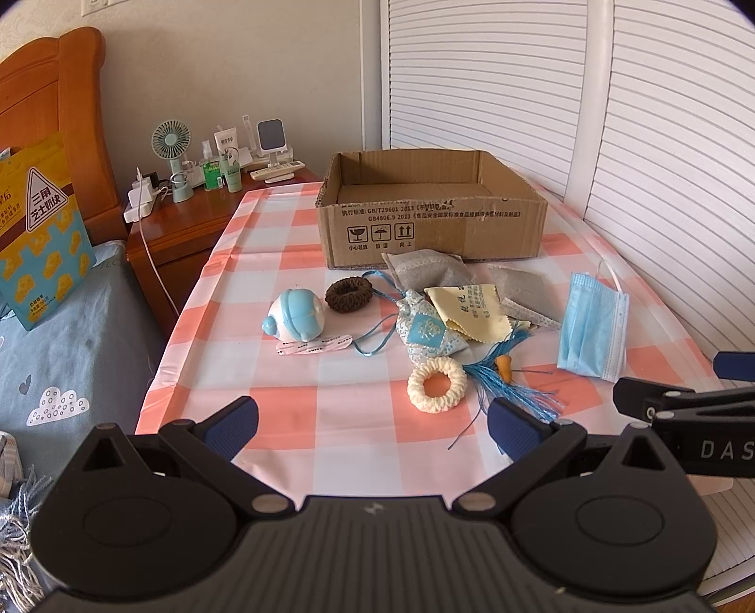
Q: Can you estimate how far the blue-and-white toy at (297,313) is from the face mask at (593,328)? Answer in centimetres.
A: Roughly 25.1 cm in a straight line.
Q: Do you know how wide the blue-and-white toy at (297,313) is? Answer in centimetres.
A: Around 4.8 cm, I'd say.
Q: How far into the scene is the face mask at (593,328), counting from the camera? Answer in centimetres.
A: 25.9 cm, roughly.
